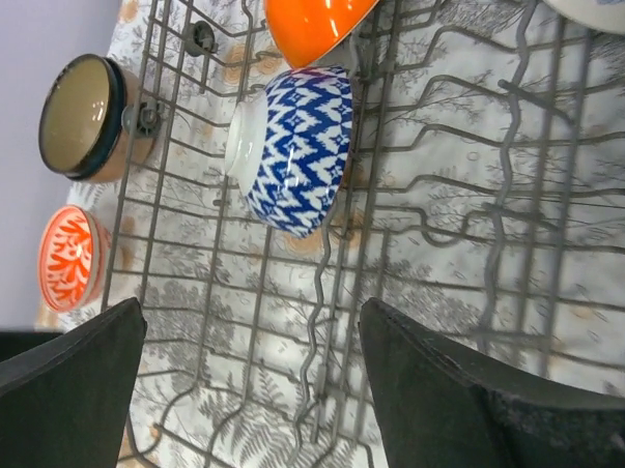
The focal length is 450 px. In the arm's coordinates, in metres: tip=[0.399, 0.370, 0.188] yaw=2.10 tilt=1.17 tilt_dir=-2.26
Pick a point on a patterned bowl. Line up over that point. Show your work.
Patterned bowl: at (286, 150)
Where the gripper would land: (431, 318)
Gap right in the picture ≈ -0.044 m
Gap up in the picture ≈ 0.094 m
Picture right, in the arm's axes = (cos(yaw), sin(yaw)) = (cos(2.10), sin(2.10)) = (-0.505, 0.863)
Picture up, in the arm's axes = (-sin(yaw), cos(yaw)) = (-0.863, -0.505)
Move = gap right · picture right + gap up · picture up = -0.044 · (-0.505, 0.863) + 0.094 · (-0.863, -0.505) = (-0.059, -0.085) m
Goal = tip + move = (0.399, 0.370) + (-0.059, -0.085) = (0.340, 0.285) m
Length of the move = √((-0.059)² + (-0.085)²) = 0.103 m
Lined up before moving (within 0.02 m)? 0.103 ≥ 0.02, so no
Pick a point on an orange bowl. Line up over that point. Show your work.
Orange bowl: at (311, 25)
Where the gripper would land: (431, 318)
Gap right in the picture ≈ -0.035 m
Gap up in the picture ≈ 0.182 m
Picture right, in the arm's axes = (cos(yaw), sin(yaw)) = (cos(2.10), sin(2.10)) = (-0.505, 0.863)
Picture up, in the arm's axes = (-sin(yaw), cos(yaw)) = (-0.863, -0.505)
Move = gap right · picture right + gap up · picture up = -0.035 · (-0.505, 0.863) + 0.182 · (-0.863, -0.505) = (-0.139, -0.122) m
Goal = tip + move = (0.399, 0.370) + (-0.139, -0.122) = (0.260, 0.248) m
Length of the move = √((-0.139)² + (-0.122)²) = 0.185 m
Lined up before moving (within 0.02 m)? 0.185 ≥ 0.02, so no
